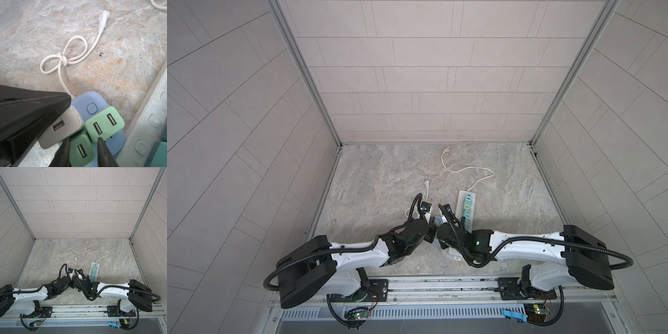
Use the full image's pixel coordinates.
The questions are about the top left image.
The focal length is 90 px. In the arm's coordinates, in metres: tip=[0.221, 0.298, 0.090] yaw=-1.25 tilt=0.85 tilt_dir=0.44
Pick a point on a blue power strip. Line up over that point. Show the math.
Blue power strip: at (97, 101)
Where the gripper would land: (83, 142)
Gap right in the picture: about 0.017 m
Gap up in the picture: about 0.046 m
Picture right, in the arm's axes = (cos(yaw), sin(yaw)) = (cos(-1.25), sin(-1.25)) = (0.315, -0.949)
Picture up, in the arm's axes = (-sin(yaw), cos(yaw)) = (0.949, 0.315)
Move = gap right * picture right + gap up * picture up = 0.017 * (0.315, -0.949) + 0.046 * (0.949, 0.315) = (0.049, -0.002) m
Goal = tip + move = (0.221, 0.298) + (0.049, -0.002) = (0.270, 0.296) m
Length of the move = sqrt(0.049^2 + (-0.002)^2) = 0.049 m
Lined up to begin with (within 0.02 m)? 0.049 >= 0.02, so no
